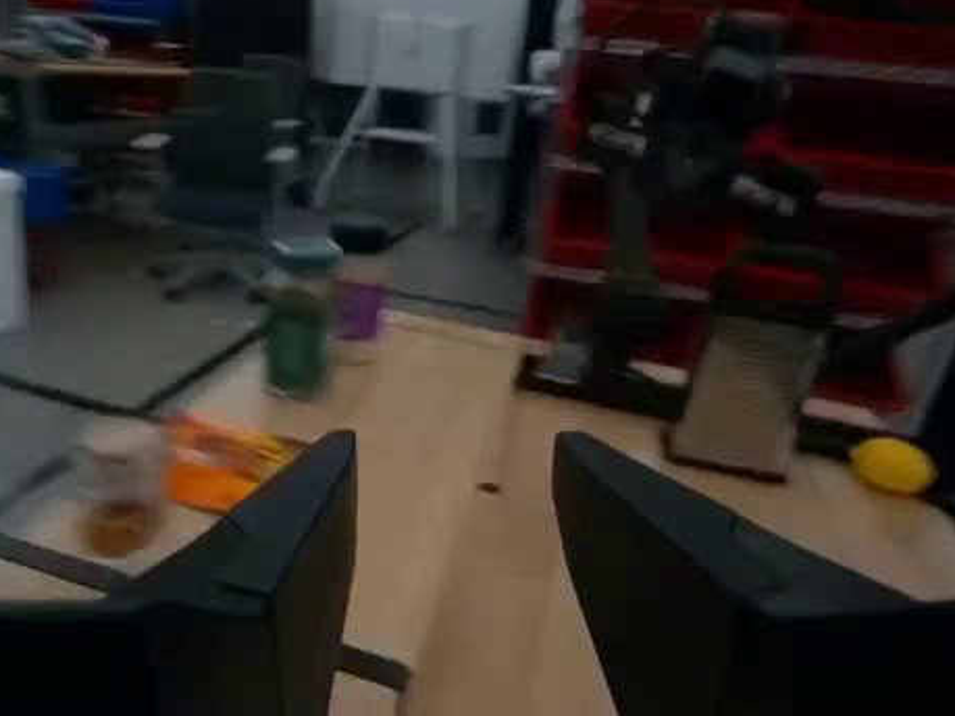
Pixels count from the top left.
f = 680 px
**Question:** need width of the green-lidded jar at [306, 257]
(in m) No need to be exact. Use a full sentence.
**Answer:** The span of the green-lidded jar at [306, 257] from edge to edge is 0.04 metres.

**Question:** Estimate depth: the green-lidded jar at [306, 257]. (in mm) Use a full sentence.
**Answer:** The distance between the lens and the green-lidded jar at [306, 257] is 444 millimetres.

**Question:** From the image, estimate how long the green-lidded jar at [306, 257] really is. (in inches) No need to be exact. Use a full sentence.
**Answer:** Judging from the image, the green-lidded jar at [306, 257] is about 4 inches long.

